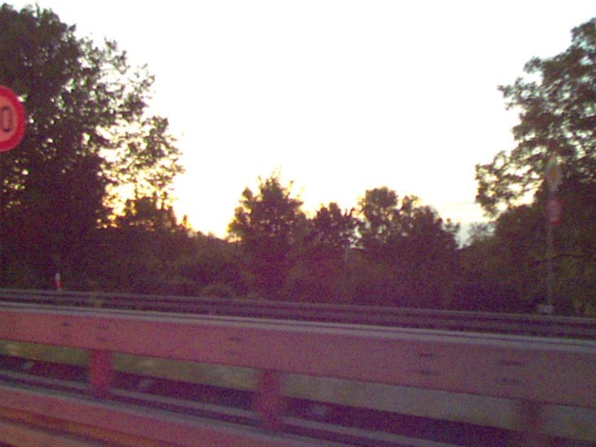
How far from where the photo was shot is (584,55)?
30.3m

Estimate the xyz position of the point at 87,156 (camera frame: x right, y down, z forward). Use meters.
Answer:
(-7.56, -2.32, 29.82)

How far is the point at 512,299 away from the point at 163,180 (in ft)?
49.7

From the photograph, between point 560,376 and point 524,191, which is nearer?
point 560,376

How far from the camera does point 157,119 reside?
3357 centimetres

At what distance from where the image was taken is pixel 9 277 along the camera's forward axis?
33.2 meters

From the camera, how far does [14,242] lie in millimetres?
33409

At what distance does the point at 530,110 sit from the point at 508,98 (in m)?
2.48

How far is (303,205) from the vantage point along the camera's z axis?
39.2 m

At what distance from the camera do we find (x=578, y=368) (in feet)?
45.5

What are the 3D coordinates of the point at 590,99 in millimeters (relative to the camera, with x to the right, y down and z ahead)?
(10620, -4392, 30511)

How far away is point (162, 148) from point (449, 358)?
2075cm

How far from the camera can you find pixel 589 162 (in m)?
29.6

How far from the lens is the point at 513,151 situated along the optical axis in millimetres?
32307

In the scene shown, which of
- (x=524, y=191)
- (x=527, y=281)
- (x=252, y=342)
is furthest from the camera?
(x=527, y=281)

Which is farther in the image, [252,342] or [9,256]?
[9,256]

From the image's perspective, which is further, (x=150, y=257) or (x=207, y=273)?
(x=207, y=273)

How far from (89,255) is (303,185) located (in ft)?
39.1

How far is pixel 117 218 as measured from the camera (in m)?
33.9

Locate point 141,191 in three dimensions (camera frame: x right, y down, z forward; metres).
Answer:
(-6.02, -1.18, 31.93)

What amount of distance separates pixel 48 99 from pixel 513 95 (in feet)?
62.2

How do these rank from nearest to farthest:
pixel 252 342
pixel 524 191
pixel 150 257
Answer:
pixel 252 342 < pixel 524 191 < pixel 150 257

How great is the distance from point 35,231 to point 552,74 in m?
21.0
